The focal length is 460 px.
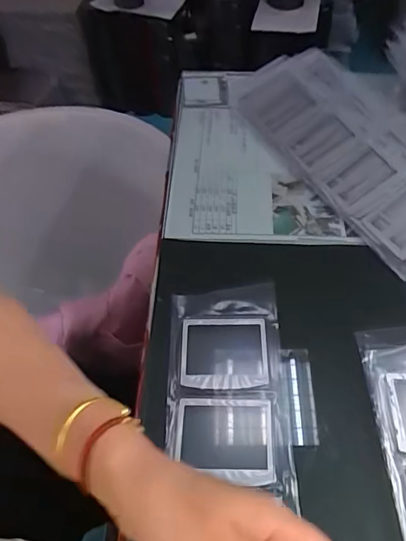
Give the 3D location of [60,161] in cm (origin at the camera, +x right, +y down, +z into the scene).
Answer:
(-31.9, -24.5, 107.3)

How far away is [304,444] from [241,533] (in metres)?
0.115

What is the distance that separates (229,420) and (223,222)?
0.195 m

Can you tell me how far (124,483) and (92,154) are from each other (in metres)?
0.881

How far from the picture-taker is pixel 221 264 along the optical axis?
42.2cm

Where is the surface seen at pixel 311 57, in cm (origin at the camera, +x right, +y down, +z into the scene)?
(13.7, -26.7, 58.1)

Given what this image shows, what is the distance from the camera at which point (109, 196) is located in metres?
1.082

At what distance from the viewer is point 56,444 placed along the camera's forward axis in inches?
10.97

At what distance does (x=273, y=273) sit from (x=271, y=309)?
48 millimetres

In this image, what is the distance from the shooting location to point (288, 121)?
1.717ft

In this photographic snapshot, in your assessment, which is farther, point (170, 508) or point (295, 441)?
point (295, 441)

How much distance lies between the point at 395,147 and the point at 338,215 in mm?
97

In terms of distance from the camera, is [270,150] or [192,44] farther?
[192,44]

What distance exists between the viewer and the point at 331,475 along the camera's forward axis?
29.8 centimetres

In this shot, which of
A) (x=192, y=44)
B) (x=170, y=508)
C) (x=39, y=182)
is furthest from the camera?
(x=192, y=44)

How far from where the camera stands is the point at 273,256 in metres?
0.424

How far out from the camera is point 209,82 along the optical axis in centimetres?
59.5

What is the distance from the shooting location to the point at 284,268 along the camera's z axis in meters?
0.417

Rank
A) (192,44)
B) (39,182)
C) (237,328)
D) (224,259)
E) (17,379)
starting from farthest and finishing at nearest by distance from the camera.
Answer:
(192,44) → (39,182) → (224,259) → (237,328) → (17,379)

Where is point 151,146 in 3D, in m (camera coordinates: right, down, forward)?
(-0.097, -0.238, 0.904)

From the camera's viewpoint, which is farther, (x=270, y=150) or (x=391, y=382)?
(x=270, y=150)

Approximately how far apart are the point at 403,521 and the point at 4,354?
27.2 centimetres

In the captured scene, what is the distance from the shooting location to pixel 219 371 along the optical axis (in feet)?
1.123
